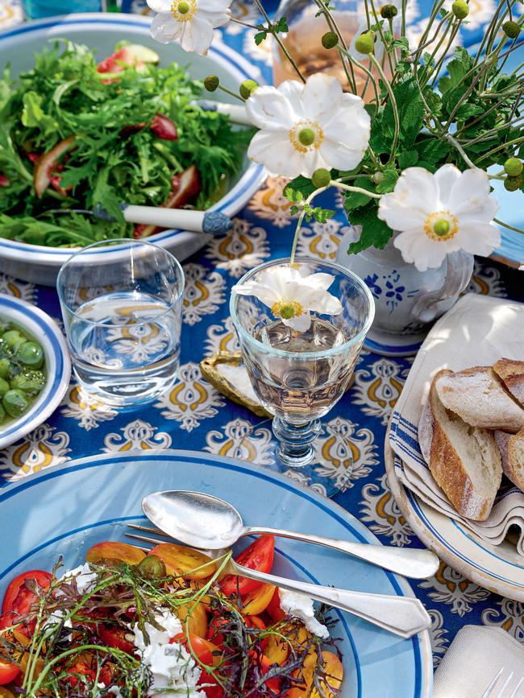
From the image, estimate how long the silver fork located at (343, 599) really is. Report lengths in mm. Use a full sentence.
Based on the photo, the length of the silver fork located at (343, 599) is estimated at 186 mm.
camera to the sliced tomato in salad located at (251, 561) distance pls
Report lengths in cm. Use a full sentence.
The sliced tomato in salad located at (251, 561) lies at roughly 72.6 cm from the camera.
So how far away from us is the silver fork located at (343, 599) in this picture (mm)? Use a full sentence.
Measured from the camera, the silver fork located at (343, 599) is 702 mm away.
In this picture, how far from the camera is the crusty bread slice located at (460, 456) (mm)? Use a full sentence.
From where the picture was taken, the crusty bread slice located at (460, 456) is about 748 mm away.
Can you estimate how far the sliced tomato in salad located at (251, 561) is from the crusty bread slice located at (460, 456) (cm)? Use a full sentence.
Going straight from the crusty bread slice located at (460, 456) to the sliced tomato in salad located at (251, 561) covers 14.7 cm.
